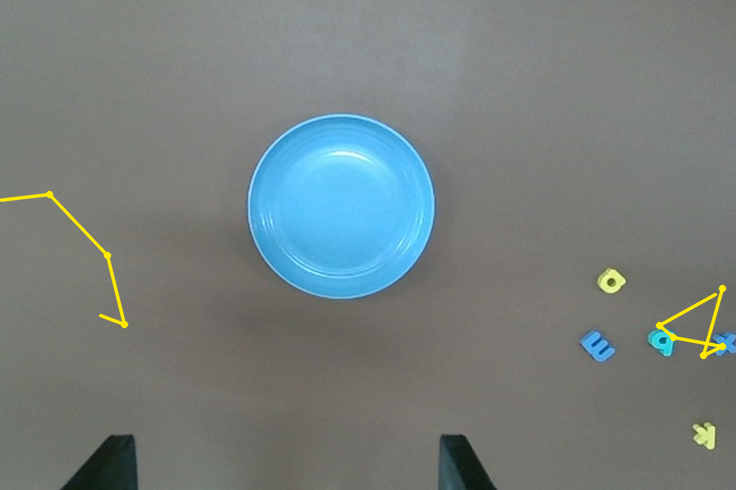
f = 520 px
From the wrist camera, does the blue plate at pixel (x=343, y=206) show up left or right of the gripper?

right

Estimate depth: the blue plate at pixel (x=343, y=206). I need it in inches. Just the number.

22.1

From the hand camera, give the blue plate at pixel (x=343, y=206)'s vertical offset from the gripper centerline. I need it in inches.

up: 3.0

